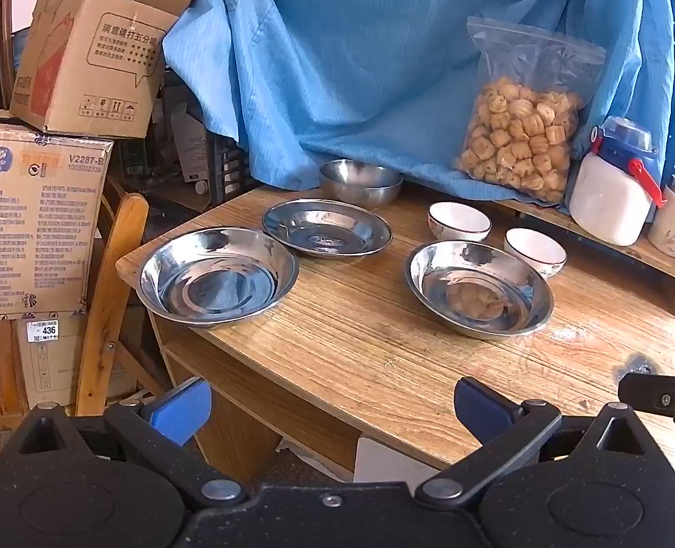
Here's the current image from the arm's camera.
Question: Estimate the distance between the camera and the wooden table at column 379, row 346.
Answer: about 13.0 in

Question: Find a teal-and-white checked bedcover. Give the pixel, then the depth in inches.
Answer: not in view

